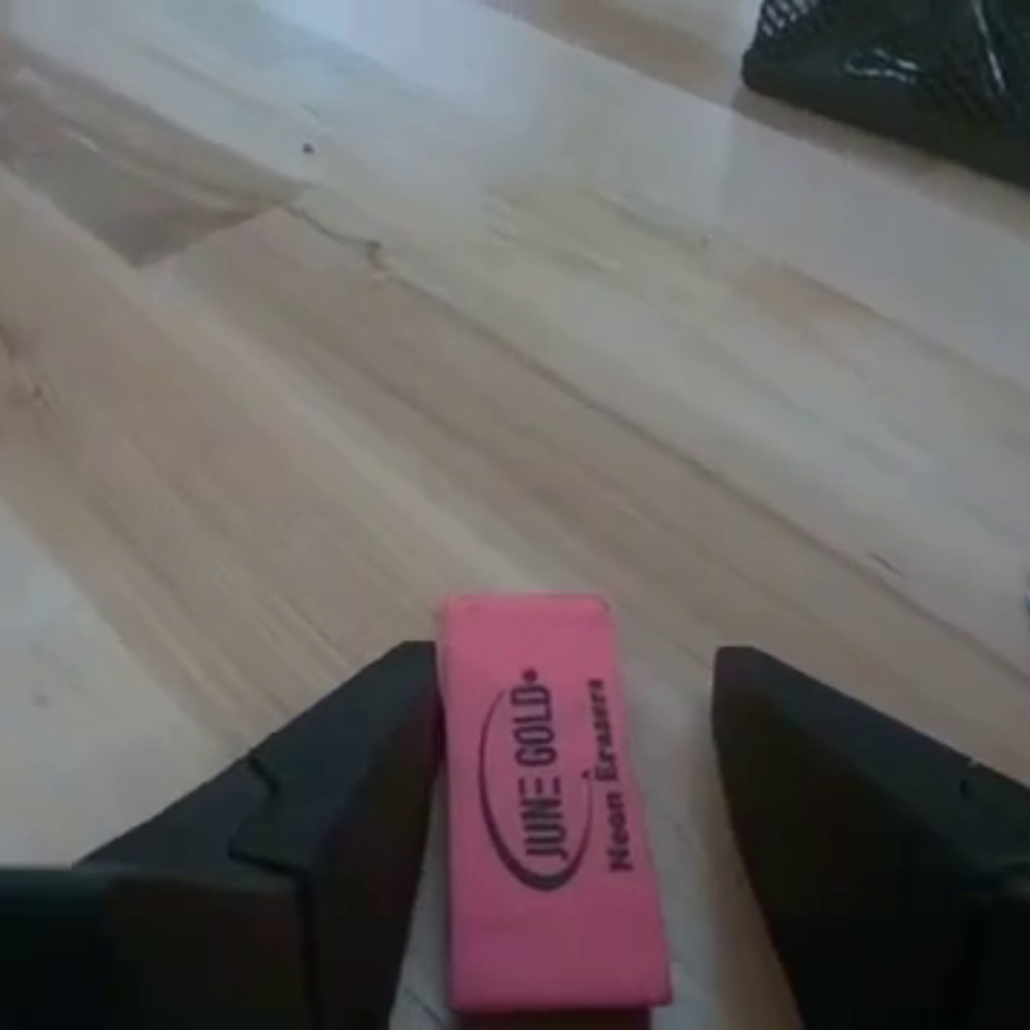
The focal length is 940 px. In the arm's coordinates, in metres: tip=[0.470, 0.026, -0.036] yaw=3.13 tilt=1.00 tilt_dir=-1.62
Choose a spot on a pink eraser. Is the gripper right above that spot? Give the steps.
Pink eraser: at (545, 802)
Where the gripper would land: (576, 676)
Gap right in the picture ≈ -0.007 m
Gap up in the picture ≈ -0.022 m
Picture right, in the arm's axes = (cos(yaw), sin(yaw)) = (cos(3.13), sin(3.13)) = (-1.000, 0.012)
Picture up, in the arm's axes = (-sin(yaw), cos(yaw)) = (-0.012, -1.000)
Move = gap right × picture right + gap up × picture up = -0.007 × (-1.000, 0.012) + (-0.022) × (-0.012, -1.000) = (0.007, 0.022) m
Target = tip + move = (0.470, 0.026) + (0.007, 0.022) = (0.477, 0.048) m
Distance to move = √(0.007² + 0.022²) = 0.023 m
Lined up (within 0.02 m)? 0.023 ≥ 0.02, so no
